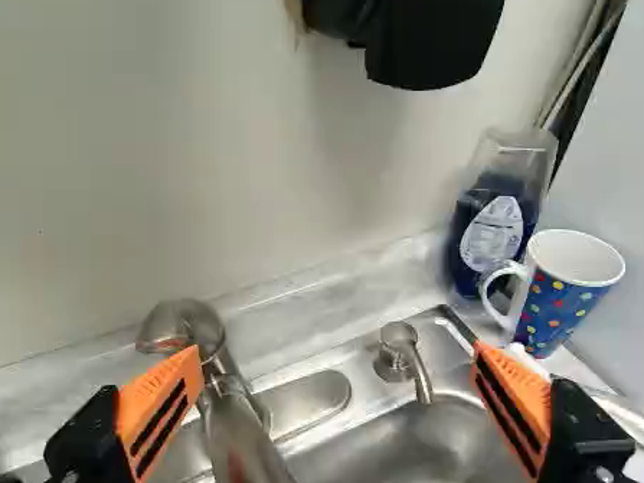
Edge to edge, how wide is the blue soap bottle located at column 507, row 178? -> Something like 8.6 cm.
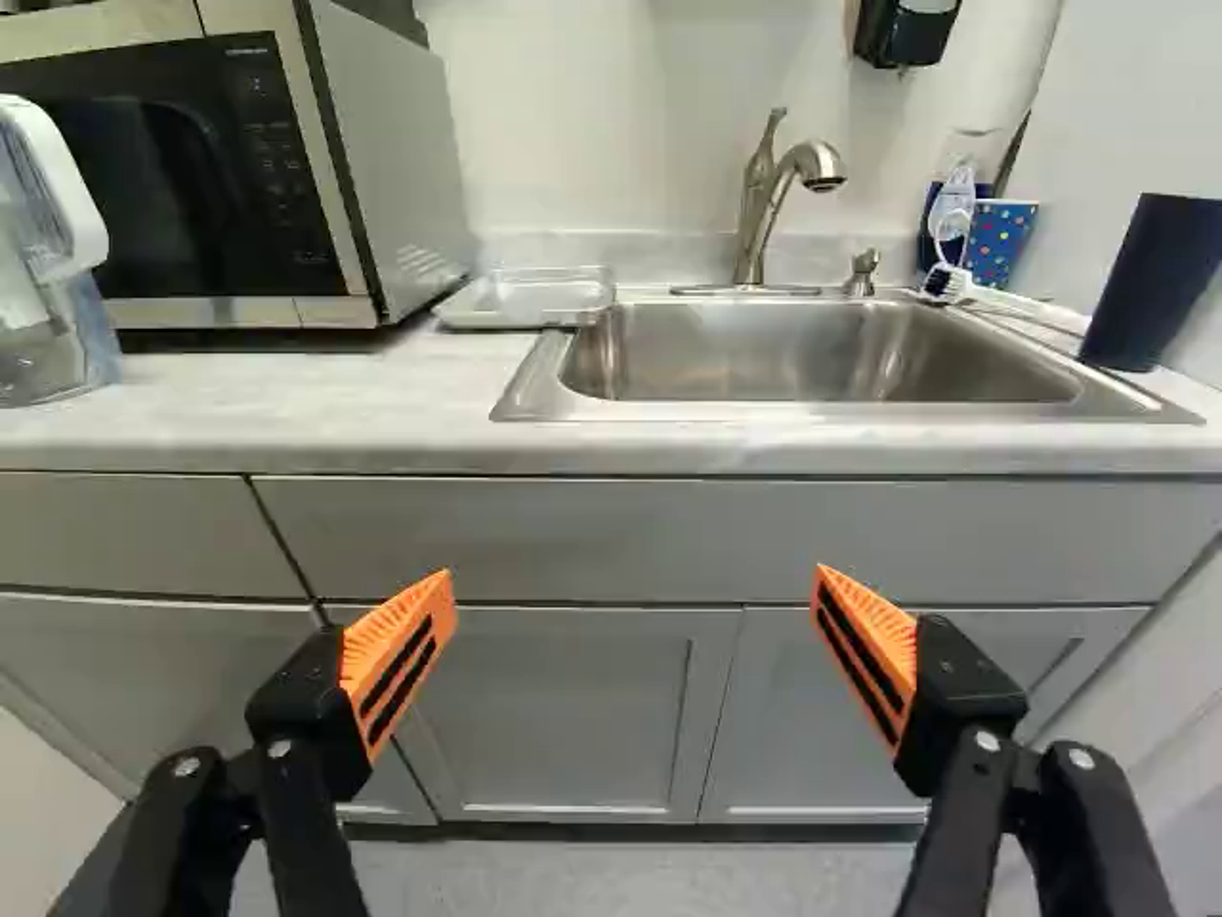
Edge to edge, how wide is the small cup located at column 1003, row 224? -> Something like 8.1 cm.
